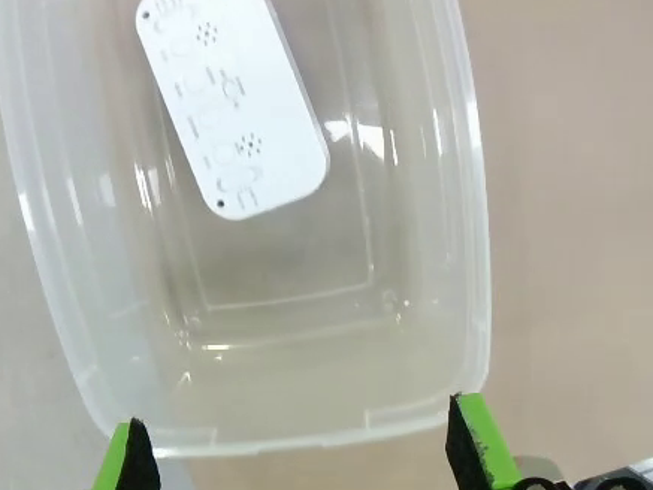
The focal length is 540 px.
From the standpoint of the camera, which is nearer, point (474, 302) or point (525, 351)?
point (474, 302)

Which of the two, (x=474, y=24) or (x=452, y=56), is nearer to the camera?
(x=452, y=56)

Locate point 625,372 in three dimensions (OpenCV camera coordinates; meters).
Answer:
(0.234, 0.095, 0.368)

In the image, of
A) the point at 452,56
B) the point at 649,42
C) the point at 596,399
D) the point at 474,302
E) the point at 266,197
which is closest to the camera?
the point at 452,56

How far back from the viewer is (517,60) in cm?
31.8

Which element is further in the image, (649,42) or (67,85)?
(649,42)

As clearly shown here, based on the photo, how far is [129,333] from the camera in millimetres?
309

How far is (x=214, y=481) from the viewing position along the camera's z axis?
388 millimetres

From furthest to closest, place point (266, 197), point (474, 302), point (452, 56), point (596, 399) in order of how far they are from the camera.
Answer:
point (596, 399) → point (266, 197) → point (474, 302) → point (452, 56)

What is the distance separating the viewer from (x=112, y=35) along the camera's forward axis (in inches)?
12.21

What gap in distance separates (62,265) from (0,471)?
1.678 m

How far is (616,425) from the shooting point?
37.8cm

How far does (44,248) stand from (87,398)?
0.272ft

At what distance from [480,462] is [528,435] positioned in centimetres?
30.1

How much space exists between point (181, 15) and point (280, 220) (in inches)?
5.55

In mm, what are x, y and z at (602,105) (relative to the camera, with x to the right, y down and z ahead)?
(187, -94, 324)

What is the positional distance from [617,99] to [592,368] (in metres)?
0.194

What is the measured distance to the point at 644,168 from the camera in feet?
1.092

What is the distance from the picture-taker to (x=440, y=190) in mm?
338

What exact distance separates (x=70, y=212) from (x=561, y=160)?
0.300 metres

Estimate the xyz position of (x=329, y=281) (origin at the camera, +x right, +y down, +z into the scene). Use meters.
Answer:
(0.002, 0.024, 0.352)

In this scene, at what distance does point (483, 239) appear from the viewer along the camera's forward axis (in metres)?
0.241

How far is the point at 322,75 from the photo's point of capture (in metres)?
0.322
